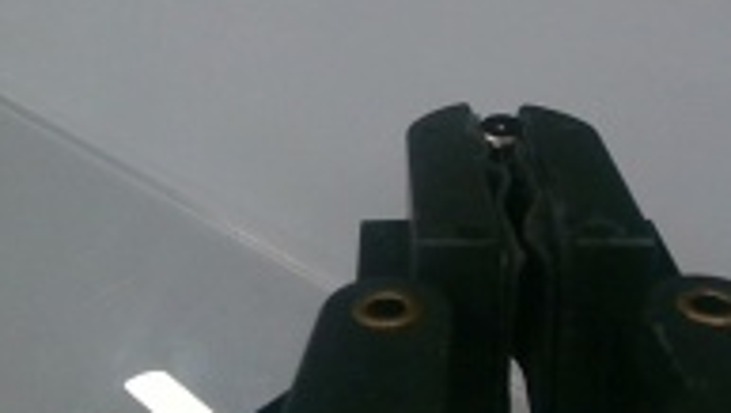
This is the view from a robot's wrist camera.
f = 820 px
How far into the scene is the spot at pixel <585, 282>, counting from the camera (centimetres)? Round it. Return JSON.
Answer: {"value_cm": 8}
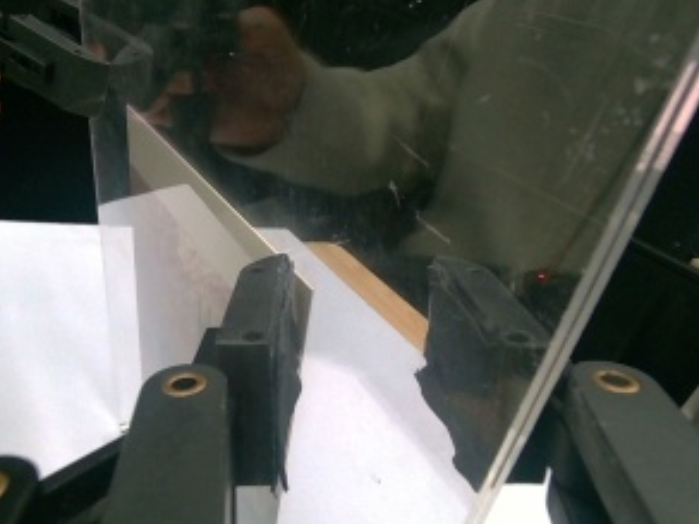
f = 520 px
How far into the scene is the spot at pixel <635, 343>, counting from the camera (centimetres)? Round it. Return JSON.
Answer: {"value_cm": 174}
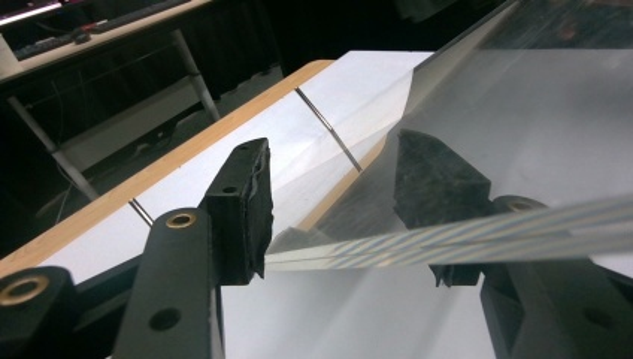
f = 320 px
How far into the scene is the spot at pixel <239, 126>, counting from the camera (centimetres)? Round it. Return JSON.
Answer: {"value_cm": 52}
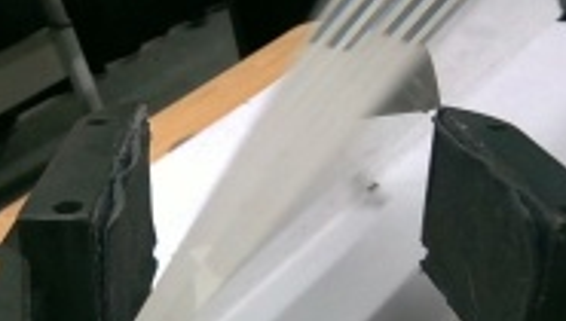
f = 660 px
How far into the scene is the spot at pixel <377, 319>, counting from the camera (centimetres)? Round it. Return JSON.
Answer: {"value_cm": 31}
